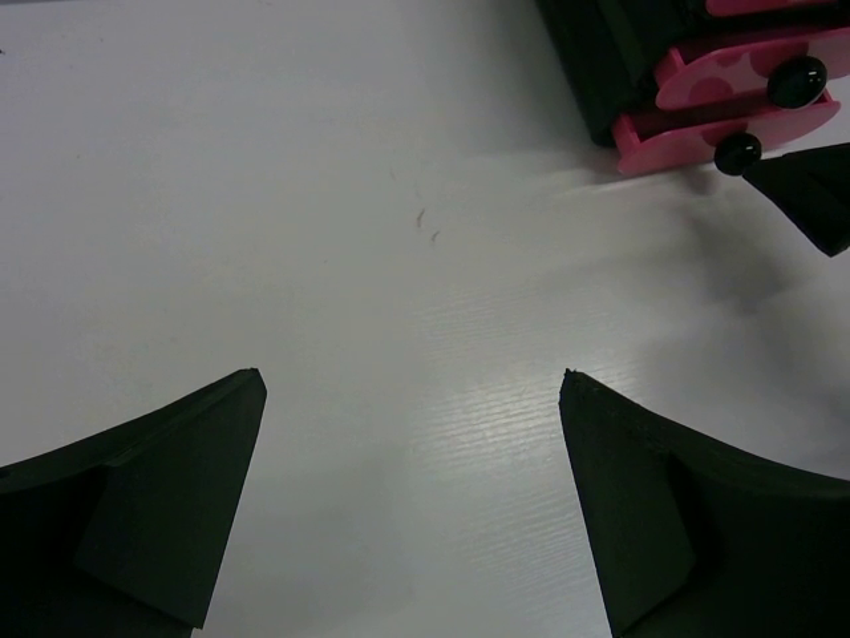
How much more must the gripper move forward for its fingers to be level with the knob at (798, 83), in centimetres? Tell me briefly.
Approx. 22.6 cm.
left or right for the knob at (798, 83)
Tell me briefly.
Right, as far as I can tell.
